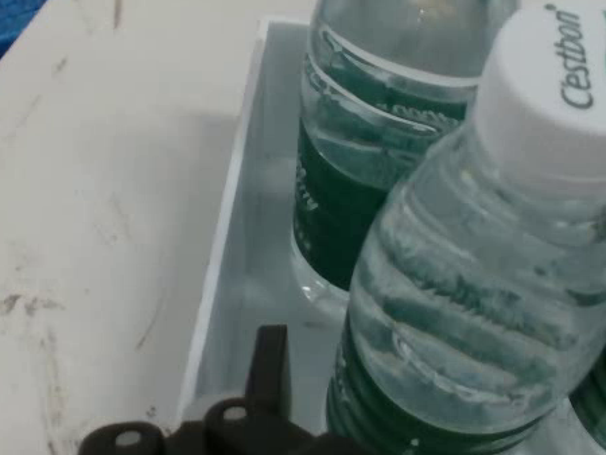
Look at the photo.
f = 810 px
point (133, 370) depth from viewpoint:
30.0 centimeters.
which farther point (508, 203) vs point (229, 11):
Point (229, 11).
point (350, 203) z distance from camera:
24.5 centimeters.
